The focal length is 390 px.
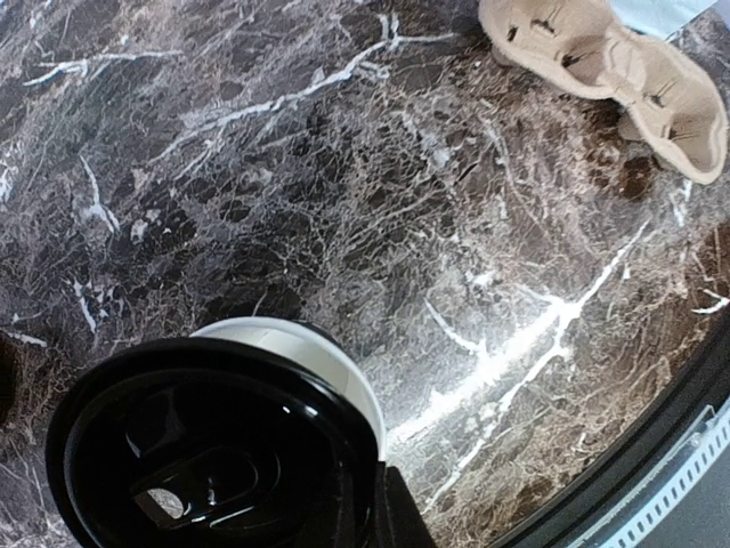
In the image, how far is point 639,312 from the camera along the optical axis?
0.233 metres

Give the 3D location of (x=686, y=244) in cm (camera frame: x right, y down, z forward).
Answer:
(26.4, -2.5, 23.4)

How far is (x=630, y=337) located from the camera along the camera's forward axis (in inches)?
9.18

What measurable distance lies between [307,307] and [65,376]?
0.646ft

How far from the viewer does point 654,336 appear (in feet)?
0.765

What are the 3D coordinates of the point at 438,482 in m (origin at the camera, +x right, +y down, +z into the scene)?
(0.055, 0.137, 0.232)

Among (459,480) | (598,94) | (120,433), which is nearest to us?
(120,433)

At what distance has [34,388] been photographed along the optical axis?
23.1 centimetres

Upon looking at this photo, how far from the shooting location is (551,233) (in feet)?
0.766

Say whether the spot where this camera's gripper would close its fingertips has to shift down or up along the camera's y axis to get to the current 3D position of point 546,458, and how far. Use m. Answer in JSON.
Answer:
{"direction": "down", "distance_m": 0.074}

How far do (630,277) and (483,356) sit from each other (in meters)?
0.127

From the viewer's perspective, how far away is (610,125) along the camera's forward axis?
0.768 feet

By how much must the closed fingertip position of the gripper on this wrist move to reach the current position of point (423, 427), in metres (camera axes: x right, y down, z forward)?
(0.041, 0.042, 0.140)

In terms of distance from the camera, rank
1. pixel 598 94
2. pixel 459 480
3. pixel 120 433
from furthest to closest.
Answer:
1. pixel 459 480
2. pixel 598 94
3. pixel 120 433

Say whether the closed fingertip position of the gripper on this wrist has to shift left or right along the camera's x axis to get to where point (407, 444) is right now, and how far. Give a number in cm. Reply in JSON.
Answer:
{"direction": "right", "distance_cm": 3.1}

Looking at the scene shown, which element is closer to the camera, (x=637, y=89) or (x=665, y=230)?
(x=637, y=89)

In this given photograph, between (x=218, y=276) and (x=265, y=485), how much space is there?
157 mm

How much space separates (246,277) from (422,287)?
106 mm

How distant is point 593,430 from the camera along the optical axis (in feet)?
0.763

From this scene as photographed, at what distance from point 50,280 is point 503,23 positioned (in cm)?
36.5

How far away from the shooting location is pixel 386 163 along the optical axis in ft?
0.765

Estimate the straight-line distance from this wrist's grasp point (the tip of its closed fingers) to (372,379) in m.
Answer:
0.140

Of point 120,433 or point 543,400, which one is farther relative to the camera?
point 543,400

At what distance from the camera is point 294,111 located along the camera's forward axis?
0.764ft

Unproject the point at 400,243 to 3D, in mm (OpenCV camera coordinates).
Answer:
(27, -19, 233)

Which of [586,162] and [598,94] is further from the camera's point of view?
[586,162]

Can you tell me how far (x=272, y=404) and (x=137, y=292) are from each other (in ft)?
0.622
